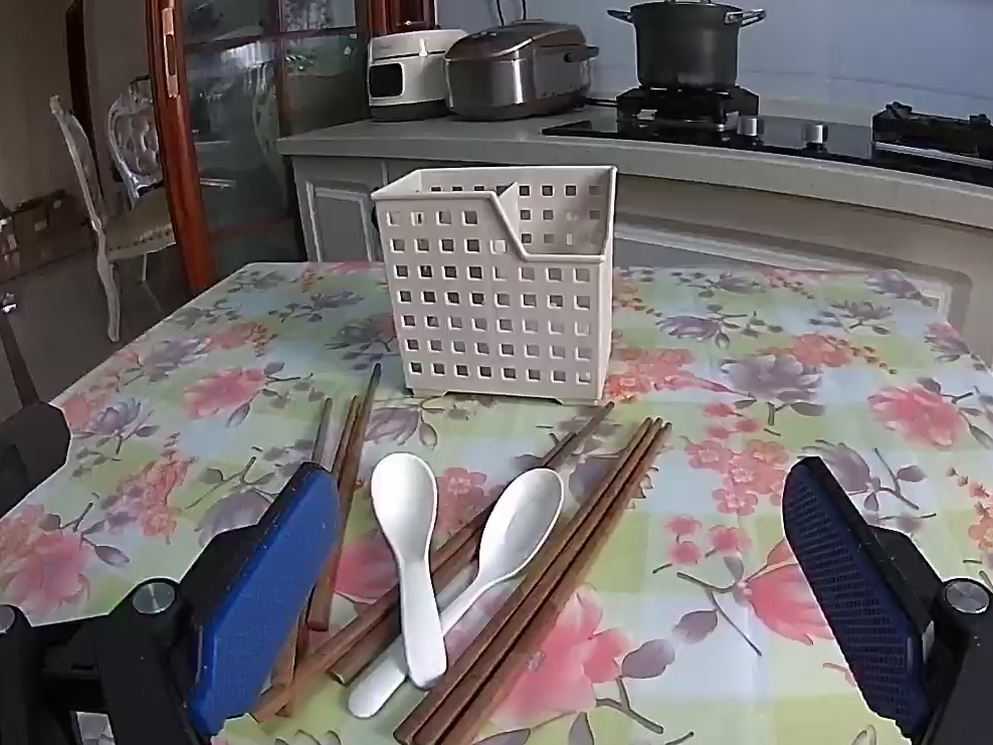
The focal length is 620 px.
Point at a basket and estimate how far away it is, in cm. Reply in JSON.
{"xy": [498, 286], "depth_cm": 39.4}
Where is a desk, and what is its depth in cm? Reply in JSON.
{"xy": [760, 648], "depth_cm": 23.3}
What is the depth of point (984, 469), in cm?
32.2
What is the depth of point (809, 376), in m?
0.447
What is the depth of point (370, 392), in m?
0.437
